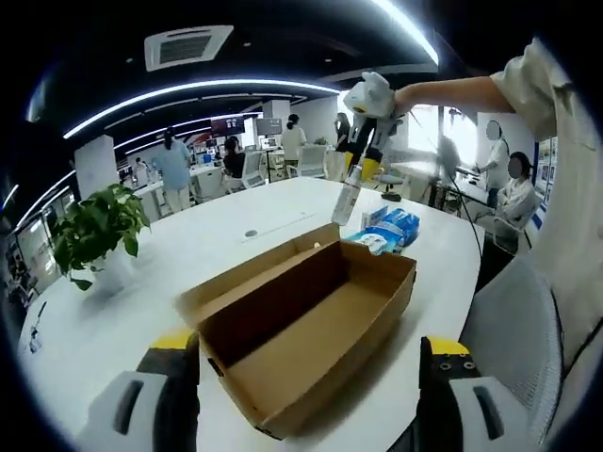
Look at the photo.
Say how far the blue soft pack seen at x=391, y=229 is from point x=141, y=277. A string stretched from the blue soft pack seen at x=391, y=229 to point x=141, y=277 would measure 0.72 m.
Distance of point x=311, y=77 from the lens? Point x=311, y=77 sits 3.51 m from the camera.
How far does point x=190, y=179 lie from the point of view of this shot? Point x=190, y=179 appears at a camera distance of 2.37 m.
Measure how far point x=256, y=109 and point x=193, y=178 are from each other. The distance separating point x=256, y=109 and point x=193, y=178 is roughly 4.63 m.
Give me the range from the camera to the blue soft pack seen at x=391, y=229. The blue soft pack seen at x=391, y=229 lies at roughly 0.50 m from the camera.
Find out if point x=256, y=109 is farther than 10 m from the camera
Yes or no? no
Which one is deeper in the image, point x=193, y=178 or point x=362, y=153? Of the pair point x=362, y=153 and point x=193, y=178, the one farther out is point x=193, y=178.
Nearer to camera: point x=141, y=277, or point x=480, y=217? Depth-wise, of point x=141, y=277 and point x=480, y=217, the nearer is point x=141, y=277.
